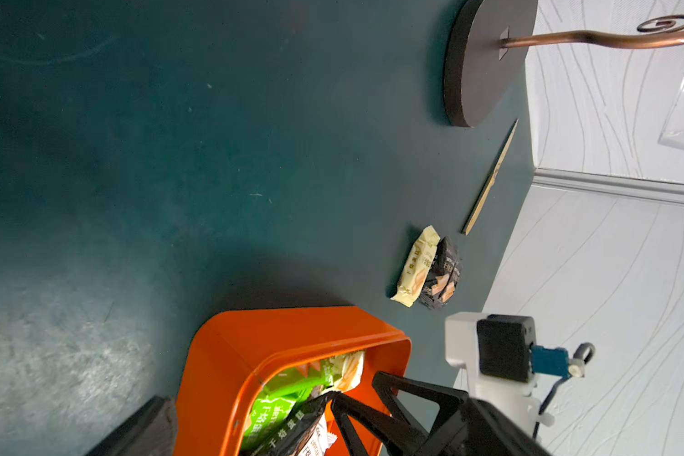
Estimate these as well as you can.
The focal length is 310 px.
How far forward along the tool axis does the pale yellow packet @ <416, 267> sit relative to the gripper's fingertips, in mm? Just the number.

230

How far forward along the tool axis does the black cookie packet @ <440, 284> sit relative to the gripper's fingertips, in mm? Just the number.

262

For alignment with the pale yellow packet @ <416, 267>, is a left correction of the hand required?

No

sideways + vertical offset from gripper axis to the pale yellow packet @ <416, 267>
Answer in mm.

107 to the right, 85 down

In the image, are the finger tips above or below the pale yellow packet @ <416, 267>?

Below

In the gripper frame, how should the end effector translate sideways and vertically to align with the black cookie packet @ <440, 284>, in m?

0.153 to the right, 0.127 down

